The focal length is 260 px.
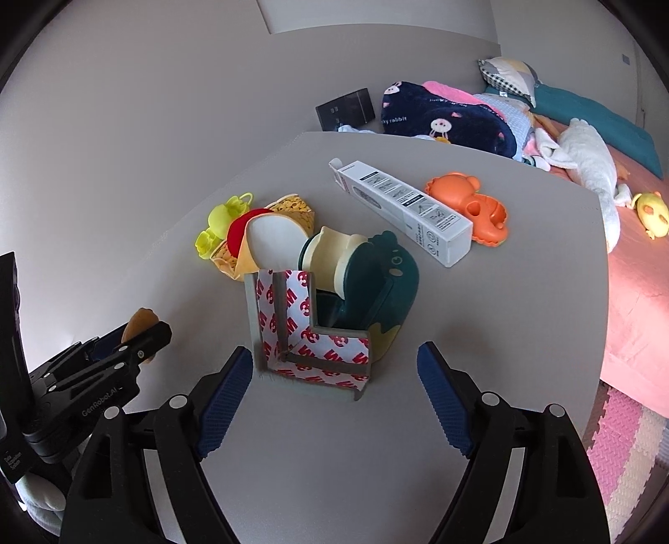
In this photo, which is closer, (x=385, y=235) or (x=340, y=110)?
(x=385, y=235)

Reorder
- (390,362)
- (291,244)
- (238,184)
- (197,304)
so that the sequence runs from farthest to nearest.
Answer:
(238,184)
(197,304)
(291,244)
(390,362)

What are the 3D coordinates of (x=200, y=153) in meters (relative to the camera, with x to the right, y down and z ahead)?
(-0.206, -0.196, 0.319)

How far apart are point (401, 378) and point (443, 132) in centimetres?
46.7

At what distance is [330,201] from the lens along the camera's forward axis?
24.8 centimetres

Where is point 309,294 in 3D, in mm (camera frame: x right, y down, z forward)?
(-13, 6, 128)

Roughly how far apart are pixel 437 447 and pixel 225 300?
0.184 meters

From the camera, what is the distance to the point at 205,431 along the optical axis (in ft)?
0.203

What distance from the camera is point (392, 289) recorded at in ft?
0.540

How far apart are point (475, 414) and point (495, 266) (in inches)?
4.78

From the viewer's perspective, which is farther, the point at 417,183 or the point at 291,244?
the point at 417,183

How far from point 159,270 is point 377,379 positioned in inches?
11.17

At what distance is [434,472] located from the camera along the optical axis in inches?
3.60

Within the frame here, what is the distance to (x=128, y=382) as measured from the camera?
9.5cm

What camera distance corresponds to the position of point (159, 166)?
27.9cm

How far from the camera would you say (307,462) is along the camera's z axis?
0.109 metres

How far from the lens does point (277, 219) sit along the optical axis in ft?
0.577

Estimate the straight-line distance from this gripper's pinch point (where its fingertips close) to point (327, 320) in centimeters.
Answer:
1.9

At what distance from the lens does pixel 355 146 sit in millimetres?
327

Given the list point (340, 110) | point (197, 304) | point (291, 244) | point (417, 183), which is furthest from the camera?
point (340, 110)

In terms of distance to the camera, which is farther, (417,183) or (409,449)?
(417,183)

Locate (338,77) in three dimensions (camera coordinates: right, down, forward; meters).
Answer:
(0.007, -0.436, 0.421)

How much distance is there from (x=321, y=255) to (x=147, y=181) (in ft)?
1.067

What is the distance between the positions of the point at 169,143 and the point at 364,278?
351 mm

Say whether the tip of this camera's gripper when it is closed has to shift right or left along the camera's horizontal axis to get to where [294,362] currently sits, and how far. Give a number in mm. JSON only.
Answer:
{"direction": "left", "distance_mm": 22}

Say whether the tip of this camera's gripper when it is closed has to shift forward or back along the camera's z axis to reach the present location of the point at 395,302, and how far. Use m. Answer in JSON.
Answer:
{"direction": "forward", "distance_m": 0.028}

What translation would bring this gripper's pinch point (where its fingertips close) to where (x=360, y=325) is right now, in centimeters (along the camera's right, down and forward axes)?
(1.4, -1.1, 1.9)
